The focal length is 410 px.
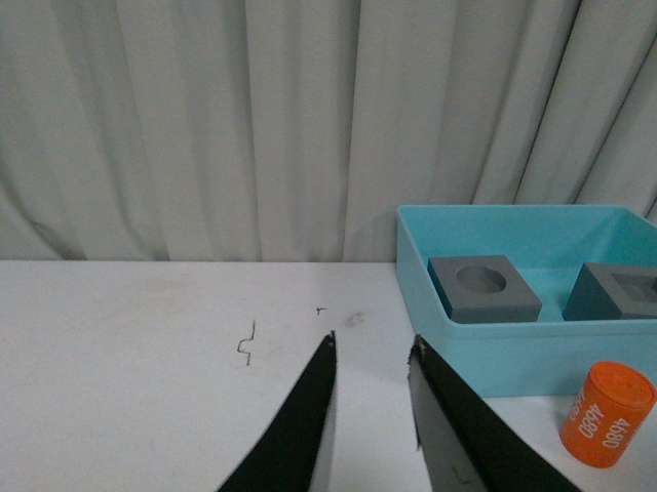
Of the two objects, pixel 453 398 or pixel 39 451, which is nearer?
pixel 453 398

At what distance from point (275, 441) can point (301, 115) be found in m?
0.45

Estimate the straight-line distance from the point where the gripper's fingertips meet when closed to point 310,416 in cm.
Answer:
3.4

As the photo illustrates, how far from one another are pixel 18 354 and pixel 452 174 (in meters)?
0.55

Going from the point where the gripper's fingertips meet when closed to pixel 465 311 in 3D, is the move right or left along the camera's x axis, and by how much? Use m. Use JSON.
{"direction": "right", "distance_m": 0.121}

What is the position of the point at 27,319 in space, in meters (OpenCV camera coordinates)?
(-0.360, 0.081, 0.486)

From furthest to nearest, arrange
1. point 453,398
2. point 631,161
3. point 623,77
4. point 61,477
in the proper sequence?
point 631,161
point 623,77
point 61,477
point 453,398

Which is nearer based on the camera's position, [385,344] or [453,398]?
[453,398]

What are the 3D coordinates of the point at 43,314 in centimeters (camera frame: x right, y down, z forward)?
(-34.6, 7.6, 49.3)

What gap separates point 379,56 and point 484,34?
0.387ft

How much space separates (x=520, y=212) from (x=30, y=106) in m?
0.60

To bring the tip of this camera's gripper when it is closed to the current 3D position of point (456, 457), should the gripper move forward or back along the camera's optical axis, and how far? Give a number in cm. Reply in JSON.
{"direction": "back", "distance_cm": 3.0}

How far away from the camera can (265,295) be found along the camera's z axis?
1.743ft

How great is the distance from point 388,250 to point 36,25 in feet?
1.55

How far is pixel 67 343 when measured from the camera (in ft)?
1.49

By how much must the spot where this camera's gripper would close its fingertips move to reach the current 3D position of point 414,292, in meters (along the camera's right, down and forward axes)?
(0.088, 0.025, 0.362)

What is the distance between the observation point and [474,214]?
53.6 centimetres

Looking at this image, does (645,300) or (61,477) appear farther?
(645,300)

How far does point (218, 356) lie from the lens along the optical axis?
0.44 meters

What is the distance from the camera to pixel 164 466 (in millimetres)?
336

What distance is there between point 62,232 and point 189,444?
0.39m

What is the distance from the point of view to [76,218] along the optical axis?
0.54 meters

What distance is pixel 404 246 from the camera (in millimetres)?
496

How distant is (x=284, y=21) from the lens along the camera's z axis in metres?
0.41

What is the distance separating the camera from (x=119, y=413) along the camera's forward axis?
1.244 ft

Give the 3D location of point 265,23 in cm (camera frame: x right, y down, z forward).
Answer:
(-6.3, -22.9, 40.6)

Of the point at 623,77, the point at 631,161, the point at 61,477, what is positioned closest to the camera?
the point at 61,477
